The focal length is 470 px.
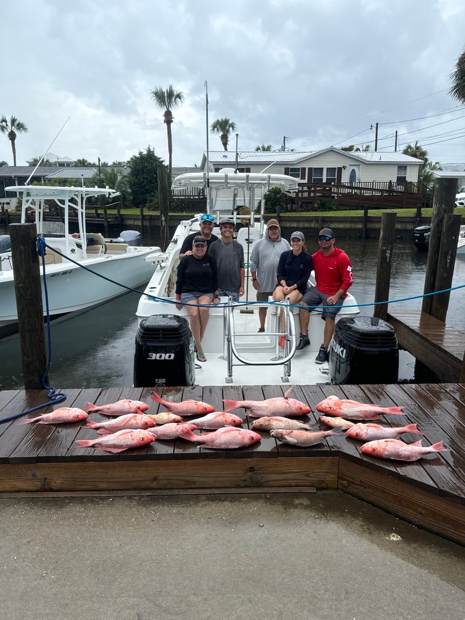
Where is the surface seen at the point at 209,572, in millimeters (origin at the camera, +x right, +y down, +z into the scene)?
(-124, 1405, 2531)

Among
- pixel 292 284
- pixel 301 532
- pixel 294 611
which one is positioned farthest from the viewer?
pixel 292 284

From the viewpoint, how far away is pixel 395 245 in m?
25.4

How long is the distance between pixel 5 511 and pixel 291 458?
1880 millimetres

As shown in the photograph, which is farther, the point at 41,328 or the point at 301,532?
the point at 41,328

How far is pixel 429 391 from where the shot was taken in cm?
420

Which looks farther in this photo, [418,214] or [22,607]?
[418,214]

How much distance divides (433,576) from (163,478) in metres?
1.70

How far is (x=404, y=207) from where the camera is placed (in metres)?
31.4

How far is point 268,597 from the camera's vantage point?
237 cm

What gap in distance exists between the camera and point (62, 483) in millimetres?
3189

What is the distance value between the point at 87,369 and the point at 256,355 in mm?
4408

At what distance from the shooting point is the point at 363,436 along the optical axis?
10.8ft

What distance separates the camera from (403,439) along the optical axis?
3322 millimetres

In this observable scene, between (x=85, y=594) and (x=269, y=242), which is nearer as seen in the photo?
(x=85, y=594)

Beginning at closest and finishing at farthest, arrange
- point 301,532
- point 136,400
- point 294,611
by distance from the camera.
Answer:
point 294,611
point 301,532
point 136,400

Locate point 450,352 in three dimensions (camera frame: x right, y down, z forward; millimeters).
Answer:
(2686, 523, 5828)

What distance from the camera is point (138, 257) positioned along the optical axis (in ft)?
50.0

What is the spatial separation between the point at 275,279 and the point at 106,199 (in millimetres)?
31803

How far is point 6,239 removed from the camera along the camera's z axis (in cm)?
1448

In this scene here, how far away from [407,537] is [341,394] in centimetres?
144

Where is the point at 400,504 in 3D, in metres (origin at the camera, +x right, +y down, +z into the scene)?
(1.05, 1.22, 2.97)

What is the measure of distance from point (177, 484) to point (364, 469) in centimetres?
125
